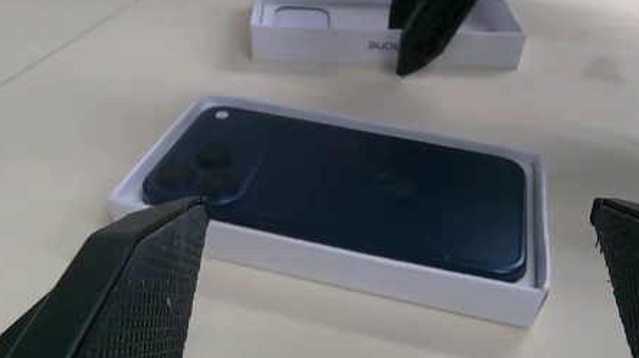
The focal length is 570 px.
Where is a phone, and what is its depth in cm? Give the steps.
Pixel: (354, 190)
Edges: (169, 152), (526, 224)
Size in pixels = √((526 - 169)² + (224 - 152)²) = 364 px
Actual size ≈ 15.2 cm
Depth = focal length × actual size / size in pixels = 570 × 15.2 / 364 = 23.8 cm
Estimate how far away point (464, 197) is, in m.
0.235
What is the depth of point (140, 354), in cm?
7.2
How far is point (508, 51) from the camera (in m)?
0.360
